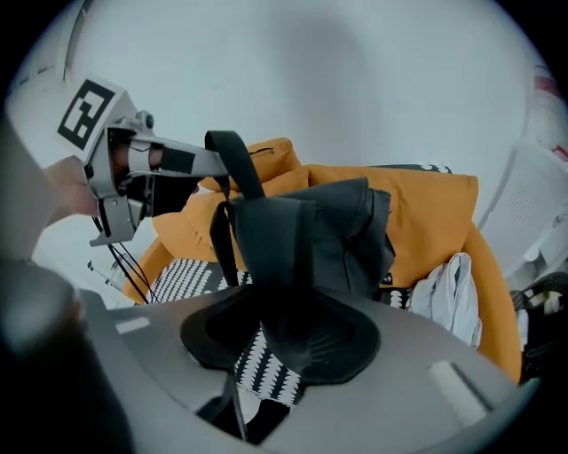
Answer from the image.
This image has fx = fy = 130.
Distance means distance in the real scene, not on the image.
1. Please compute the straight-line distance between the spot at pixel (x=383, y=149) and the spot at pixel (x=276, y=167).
34.4 centimetres
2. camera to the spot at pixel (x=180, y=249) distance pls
67.8 centimetres
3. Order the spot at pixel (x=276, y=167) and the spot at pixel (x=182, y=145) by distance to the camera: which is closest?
the spot at pixel (x=182, y=145)
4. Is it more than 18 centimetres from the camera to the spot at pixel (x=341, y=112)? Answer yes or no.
yes
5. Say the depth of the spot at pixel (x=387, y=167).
35.1 centimetres
